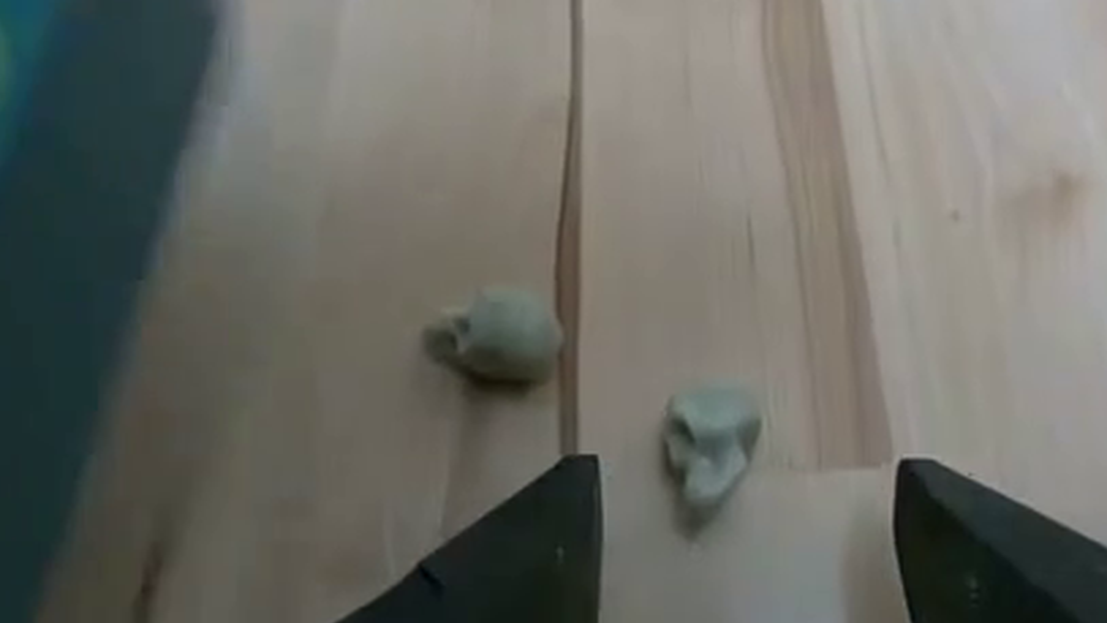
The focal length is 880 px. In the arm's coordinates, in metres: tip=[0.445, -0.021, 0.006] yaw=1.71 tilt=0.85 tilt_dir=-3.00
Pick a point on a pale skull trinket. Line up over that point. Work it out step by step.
Pale skull trinket: at (713, 444)
Going straight down, the gripper lands at: (747, 518)
Gap right in the image ≈ -0.005 m
Gap up in the image ≈ 0.009 m
Image right, in the arm's axes = (cos(yaw), sin(yaw)) = (cos(1.71), sin(1.71)) = (-0.139, 0.990)
Image up, in the arm's axes = (-sin(yaw), cos(yaw)) = (-0.990, -0.139)
Move = gap right · image right + gap up · image up = -0.005 · (-0.139, 0.990) + 0.009 · (-0.990, -0.139) = (-0.008, -0.006) m
New position = tip + move = (0.445, -0.021) + (-0.008, -0.006) = (0.437, -0.027) m
Distance to move = √((-0.008)² + (-0.006)²) = 0.010 m
Lined up before the move (within 0.02 m)? 0.010 < 0.02, so yes
